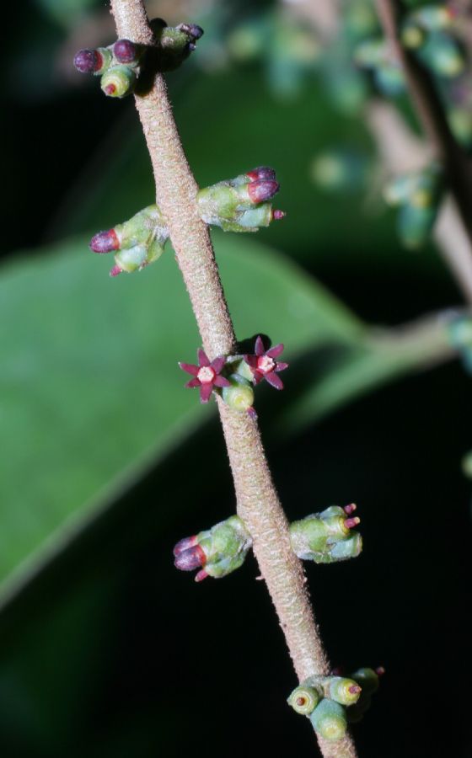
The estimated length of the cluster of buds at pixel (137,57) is 0.01 m.
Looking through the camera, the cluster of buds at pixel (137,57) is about 0.15 m away.
